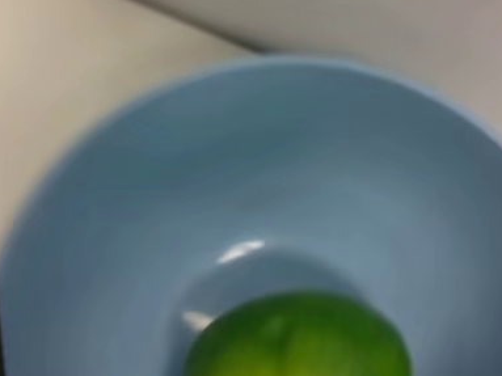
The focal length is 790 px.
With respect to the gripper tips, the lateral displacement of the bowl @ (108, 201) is 62 mm to the left.
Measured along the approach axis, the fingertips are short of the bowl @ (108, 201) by 166 mm.
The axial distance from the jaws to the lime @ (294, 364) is 101 mm.
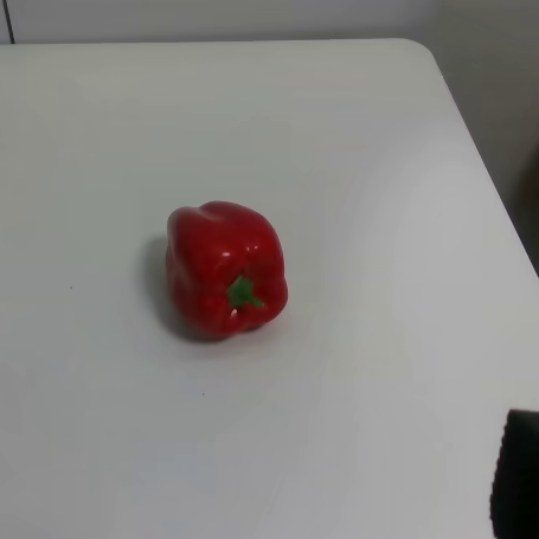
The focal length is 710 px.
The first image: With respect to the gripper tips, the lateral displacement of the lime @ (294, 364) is 6 mm to the right.
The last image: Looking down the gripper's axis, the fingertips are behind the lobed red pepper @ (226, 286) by 290 mm.
